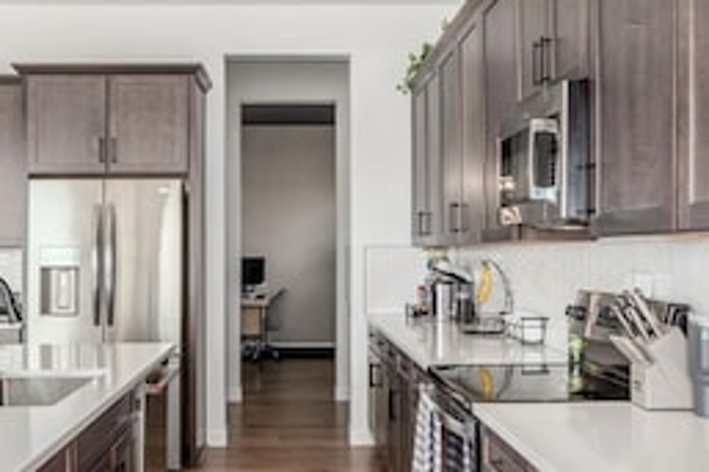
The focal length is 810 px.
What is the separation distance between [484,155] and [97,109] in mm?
2560

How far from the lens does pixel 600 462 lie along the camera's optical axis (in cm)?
165

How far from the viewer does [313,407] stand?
6.89m

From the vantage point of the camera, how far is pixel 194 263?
16.4 ft

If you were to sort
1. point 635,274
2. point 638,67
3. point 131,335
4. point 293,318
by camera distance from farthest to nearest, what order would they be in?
point 293,318
point 131,335
point 635,274
point 638,67

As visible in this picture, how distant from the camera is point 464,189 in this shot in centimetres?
385

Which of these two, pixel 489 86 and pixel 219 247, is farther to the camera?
pixel 219 247

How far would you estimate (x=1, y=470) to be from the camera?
5.13 ft

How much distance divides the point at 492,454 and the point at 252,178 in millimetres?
8507

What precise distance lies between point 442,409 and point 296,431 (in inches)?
137

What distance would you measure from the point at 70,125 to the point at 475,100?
259 cm

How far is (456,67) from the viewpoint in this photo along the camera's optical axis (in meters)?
4.02

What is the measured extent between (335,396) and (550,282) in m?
3.88

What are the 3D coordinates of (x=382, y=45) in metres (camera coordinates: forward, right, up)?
(5.63, 0.17, 1.32)

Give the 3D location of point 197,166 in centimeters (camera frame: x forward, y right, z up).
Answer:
(502, -100, 43)

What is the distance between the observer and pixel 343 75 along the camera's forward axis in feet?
24.6

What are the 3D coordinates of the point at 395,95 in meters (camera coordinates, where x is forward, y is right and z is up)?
(5.63, 0.27, 0.97)

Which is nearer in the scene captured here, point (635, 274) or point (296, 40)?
point (635, 274)

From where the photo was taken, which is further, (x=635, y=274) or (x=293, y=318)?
(x=293, y=318)

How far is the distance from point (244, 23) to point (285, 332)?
5619 mm

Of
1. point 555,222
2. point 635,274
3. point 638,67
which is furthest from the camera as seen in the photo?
point 635,274

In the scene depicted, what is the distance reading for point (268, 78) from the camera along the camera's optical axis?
24.3 feet

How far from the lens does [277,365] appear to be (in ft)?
31.0
